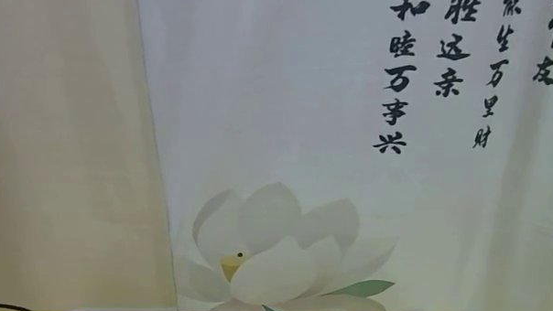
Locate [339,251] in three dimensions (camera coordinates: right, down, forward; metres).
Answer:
(0.112, 0.192, 0.781)

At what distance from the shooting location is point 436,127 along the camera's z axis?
710mm

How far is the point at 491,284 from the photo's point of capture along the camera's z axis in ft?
2.706

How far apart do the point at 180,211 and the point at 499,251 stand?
57.3 centimetres

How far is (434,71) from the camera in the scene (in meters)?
0.672

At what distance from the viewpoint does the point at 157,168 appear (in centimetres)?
68.2

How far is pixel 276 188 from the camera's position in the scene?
0.728 metres

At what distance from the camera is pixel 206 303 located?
802 millimetres

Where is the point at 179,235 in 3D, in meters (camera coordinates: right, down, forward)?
(-0.169, 0.154, 0.739)

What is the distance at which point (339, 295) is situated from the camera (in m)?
0.820

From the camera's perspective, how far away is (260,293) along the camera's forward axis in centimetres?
80.2

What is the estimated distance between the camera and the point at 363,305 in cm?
83.3

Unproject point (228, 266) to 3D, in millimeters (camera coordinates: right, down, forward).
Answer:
(-87, 223, 773)
